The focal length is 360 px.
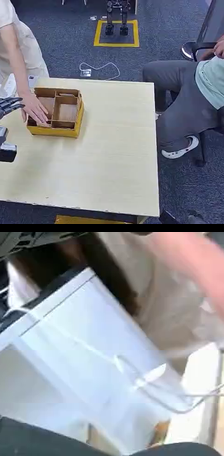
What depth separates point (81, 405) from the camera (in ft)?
1.51

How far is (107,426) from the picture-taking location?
1.543 ft

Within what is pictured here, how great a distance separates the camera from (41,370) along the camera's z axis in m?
0.45

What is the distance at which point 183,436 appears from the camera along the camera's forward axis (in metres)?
0.42

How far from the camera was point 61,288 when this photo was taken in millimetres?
523
